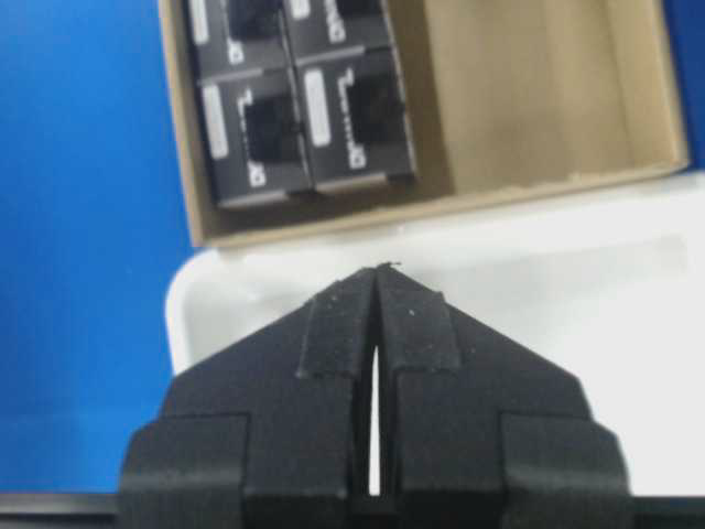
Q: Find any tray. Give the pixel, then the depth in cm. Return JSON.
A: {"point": [573, 277], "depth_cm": 37.2}
